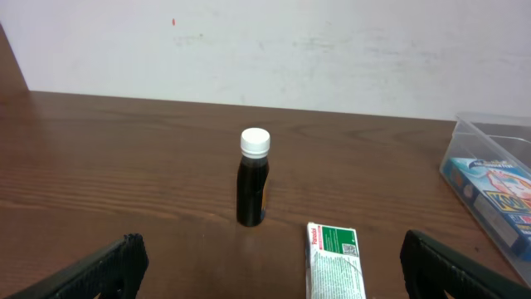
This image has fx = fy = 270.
In the camera's view, shifting the gripper which way, left or right, would narrow the sideways gap to the blue-printed pack?
right
With zero at the image's left edge, would a horizontal ruler reading at the white cap at pixel column 253, row 144 exceed one at the blue-printed pack?
no
